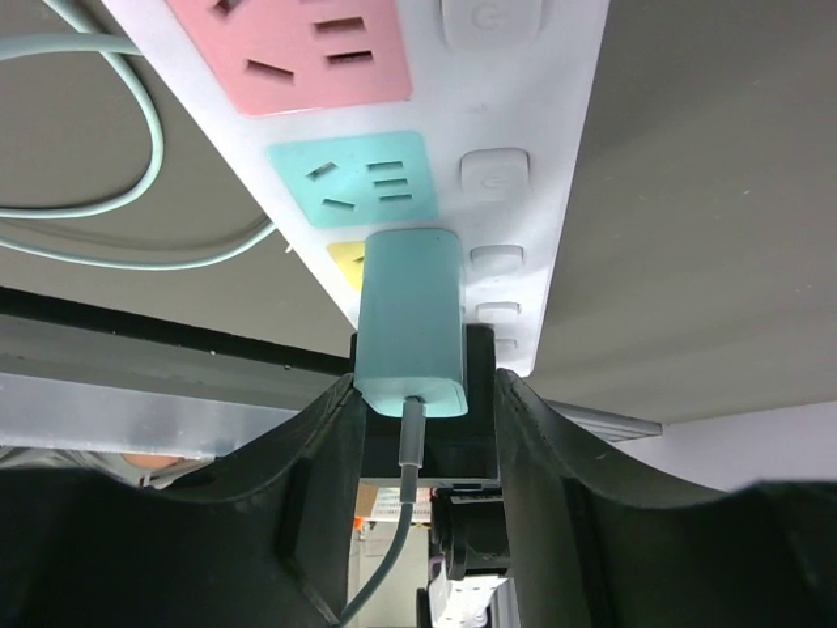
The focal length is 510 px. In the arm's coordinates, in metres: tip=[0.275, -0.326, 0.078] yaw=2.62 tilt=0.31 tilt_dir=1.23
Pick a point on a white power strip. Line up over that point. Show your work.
White power strip: at (501, 68)
Going straight down, the gripper lands at: (428, 380)
Gap right in the image ≈ 0.016 m
Gap up in the image ≈ 0.080 m
Image right, in the arm's axes = (cos(yaw), sin(yaw)) = (cos(2.62), sin(2.62)) = (-0.867, 0.498)
Image up, in the arm's axes = (-sin(yaw), cos(yaw)) = (-0.498, -0.867)
Move = gap right × image right + gap up × image up = 0.016 × (-0.867, 0.498) + 0.080 × (-0.498, -0.867) = (-0.054, -0.061) m
Goal = tip + move = (0.275, -0.326) + (-0.054, -0.061) = (0.221, -0.387) m
Distance to move = √((-0.054)² + (-0.061)²) = 0.081 m
Lined up already (within 0.02 m)? 0.081 ≥ 0.02, so no
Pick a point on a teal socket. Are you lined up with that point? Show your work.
Teal socket: at (364, 179)
Going straight down, the gripper lands at: (428, 380)
Gap right in the image ≈ -0.012 m
Gap up in the image ≈ 0.049 m
Image right, in the arm's axes = (cos(yaw), sin(yaw)) = (cos(2.62), sin(2.62)) = (-0.867, 0.498)
Image up, in the arm's axes = (-sin(yaw), cos(yaw)) = (-0.498, -0.867)
Move = gap right × image right + gap up × image up = -0.012 × (-0.867, 0.498) + 0.049 × (-0.498, -0.867) = (-0.014, -0.048) m
Goal = tip + move = (0.275, -0.326) + (-0.014, -0.048) = (0.261, -0.374) m
Distance to move = √((-0.014)² + (-0.048)²) = 0.050 m
Lined up (within 0.02 m)? 0.050 ≥ 0.02, so no
